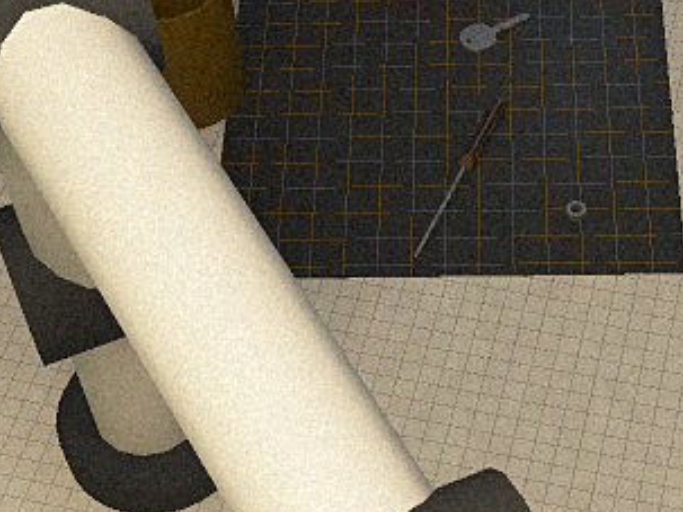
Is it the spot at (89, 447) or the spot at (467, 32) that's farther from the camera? the spot at (467, 32)
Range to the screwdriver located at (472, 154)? around 1199mm
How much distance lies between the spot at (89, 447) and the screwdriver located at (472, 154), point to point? around 346mm
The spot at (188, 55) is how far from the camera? around 1188mm
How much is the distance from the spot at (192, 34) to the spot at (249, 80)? around 107mm
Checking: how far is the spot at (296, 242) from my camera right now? around 1178mm
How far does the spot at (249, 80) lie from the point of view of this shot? around 1275mm
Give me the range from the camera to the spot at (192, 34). around 1176mm
